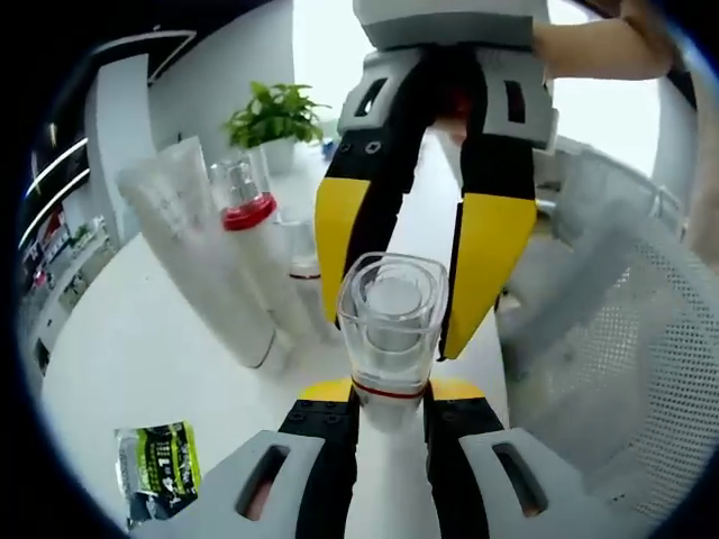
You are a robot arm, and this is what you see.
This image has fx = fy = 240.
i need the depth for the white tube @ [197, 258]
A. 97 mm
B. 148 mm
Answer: A
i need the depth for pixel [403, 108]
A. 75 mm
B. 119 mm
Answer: A
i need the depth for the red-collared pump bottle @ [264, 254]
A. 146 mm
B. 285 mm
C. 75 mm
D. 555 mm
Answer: A
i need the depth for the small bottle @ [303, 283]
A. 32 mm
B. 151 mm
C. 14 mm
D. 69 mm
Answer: B
